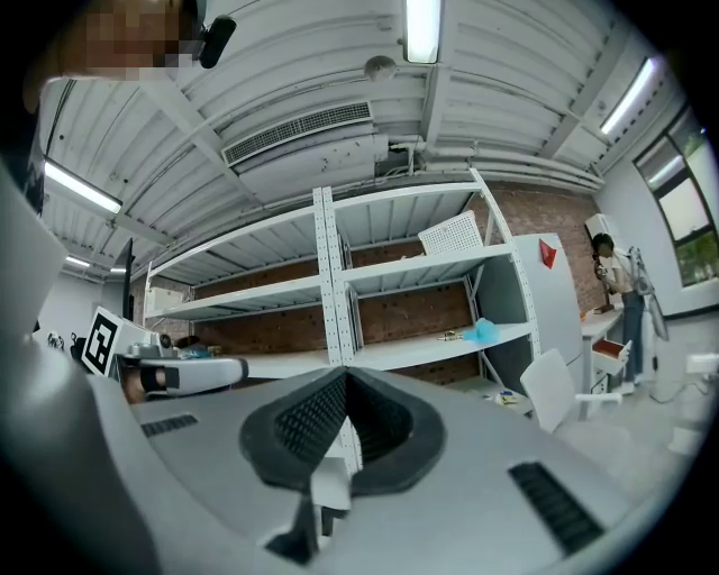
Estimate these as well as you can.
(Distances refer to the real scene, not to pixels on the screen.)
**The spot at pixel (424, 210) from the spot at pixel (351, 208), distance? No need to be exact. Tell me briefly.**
Best guess: 52cm.

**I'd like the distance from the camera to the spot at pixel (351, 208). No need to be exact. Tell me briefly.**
The camera is 91cm from the spot at pixel (351, 208).

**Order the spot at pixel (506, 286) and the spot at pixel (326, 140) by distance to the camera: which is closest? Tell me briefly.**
The spot at pixel (506, 286) sits closer.

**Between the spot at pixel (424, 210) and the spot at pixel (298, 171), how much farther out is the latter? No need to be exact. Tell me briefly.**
About 26cm.

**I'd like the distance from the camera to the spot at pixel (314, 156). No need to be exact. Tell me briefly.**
Roughly 120cm from the viewpoint.

